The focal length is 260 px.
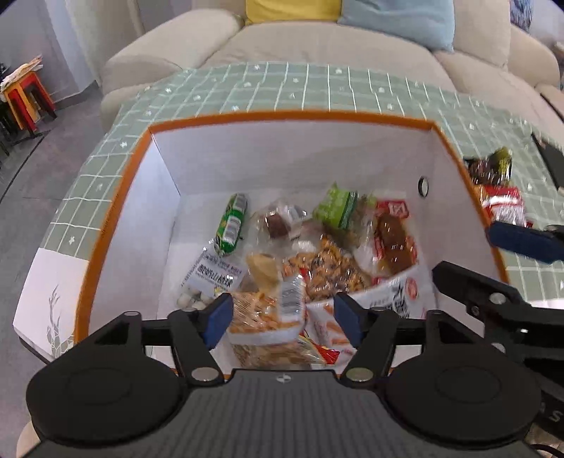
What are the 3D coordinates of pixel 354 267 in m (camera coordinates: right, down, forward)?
(0.067, 0.030, 0.238)

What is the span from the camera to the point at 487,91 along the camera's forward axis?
49.9 centimetres

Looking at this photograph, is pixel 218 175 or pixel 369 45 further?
pixel 369 45

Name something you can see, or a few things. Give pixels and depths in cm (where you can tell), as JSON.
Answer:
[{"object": "white noodle pack", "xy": [391, 292], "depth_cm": 20.1}, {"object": "beige sofa", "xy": [317, 38], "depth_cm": 60.0}, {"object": "orange-patterned snack pack", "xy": [263, 317]}]

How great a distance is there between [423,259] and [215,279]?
8.48 inches

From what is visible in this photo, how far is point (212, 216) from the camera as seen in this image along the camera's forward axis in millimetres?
294

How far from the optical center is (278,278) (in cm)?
21.6

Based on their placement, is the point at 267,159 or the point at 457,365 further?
the point at 267,159

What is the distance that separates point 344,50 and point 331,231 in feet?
1.902

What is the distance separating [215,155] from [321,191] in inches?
5.03

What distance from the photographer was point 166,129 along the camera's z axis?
8.79 inches

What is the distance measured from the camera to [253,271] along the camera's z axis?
0.221m

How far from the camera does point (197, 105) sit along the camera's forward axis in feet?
1.408

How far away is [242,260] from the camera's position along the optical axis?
0.249 metres

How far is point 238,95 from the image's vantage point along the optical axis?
0.442 m

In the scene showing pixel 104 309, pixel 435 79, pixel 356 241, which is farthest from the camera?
pixel 435 79

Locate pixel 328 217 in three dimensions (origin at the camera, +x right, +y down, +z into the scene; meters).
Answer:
(0.043, -0.017, 0.248)

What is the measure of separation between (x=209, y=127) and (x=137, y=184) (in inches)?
3.35
